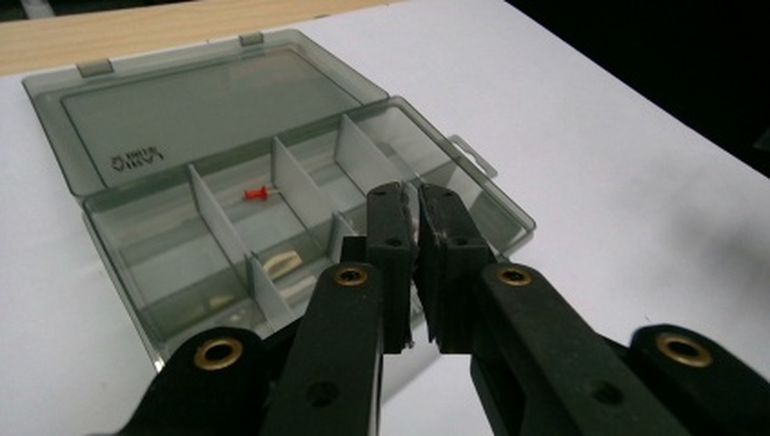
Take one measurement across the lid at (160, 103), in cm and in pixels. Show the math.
True size ≈ 19.9 cm
Edge pixels: (49, 139), (326, 52)
Size in pixels = √((326 − 49)² + (139 − 52)²) = 290 px
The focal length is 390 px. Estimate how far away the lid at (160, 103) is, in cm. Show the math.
Depth = focal length × true size ÷ size in pixels = 390 × 19.9 ÷ 290 = 26.8 cm
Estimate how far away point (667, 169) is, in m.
0.374
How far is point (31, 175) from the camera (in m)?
0.221
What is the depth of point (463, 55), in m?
0.411
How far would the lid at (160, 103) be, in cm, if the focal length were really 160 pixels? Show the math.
Depth = focal length × true size ÷ size in pixels = 160 × 19.9 ÷ 290 = 11.0 cm
